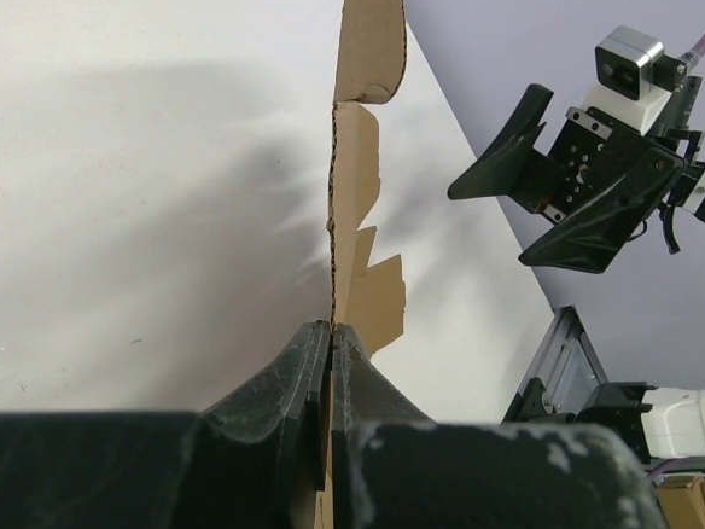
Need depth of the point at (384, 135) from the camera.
0.570 metres

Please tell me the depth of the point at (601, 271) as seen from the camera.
0.376 metres

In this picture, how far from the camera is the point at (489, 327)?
0.608 metres

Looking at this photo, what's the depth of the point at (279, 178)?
0.429 metres

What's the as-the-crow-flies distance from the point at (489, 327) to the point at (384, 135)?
0.276 metres

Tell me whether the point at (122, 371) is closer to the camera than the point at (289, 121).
yes

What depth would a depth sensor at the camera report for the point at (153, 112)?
0.358 metres

